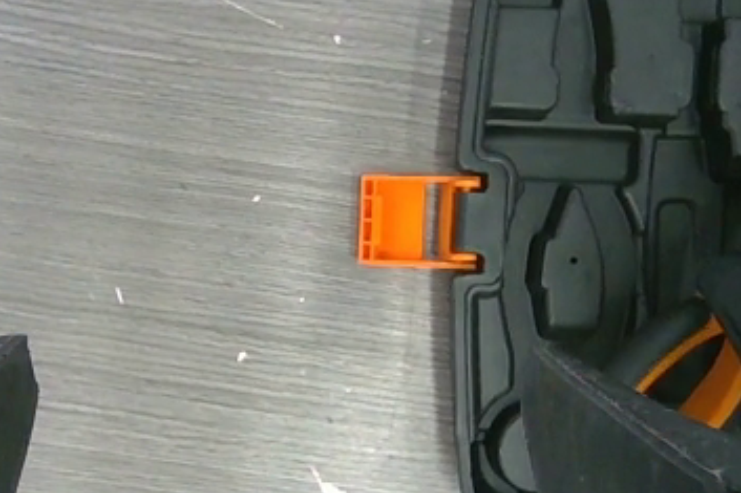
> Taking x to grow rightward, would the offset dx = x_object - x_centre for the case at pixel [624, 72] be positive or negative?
positive
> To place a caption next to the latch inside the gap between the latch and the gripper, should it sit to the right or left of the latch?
left
